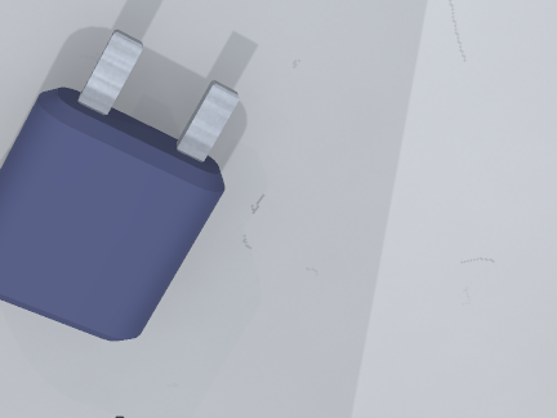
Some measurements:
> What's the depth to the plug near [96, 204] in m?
0.174m
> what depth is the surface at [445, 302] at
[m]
0.217m
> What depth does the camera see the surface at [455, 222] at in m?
0.208m
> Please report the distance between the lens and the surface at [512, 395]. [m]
0.232m
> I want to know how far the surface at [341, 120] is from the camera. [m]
0.194m
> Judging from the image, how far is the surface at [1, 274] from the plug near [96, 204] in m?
0.024m
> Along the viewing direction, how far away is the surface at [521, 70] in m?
0.195m
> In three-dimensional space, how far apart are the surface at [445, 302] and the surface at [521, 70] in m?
0.063m
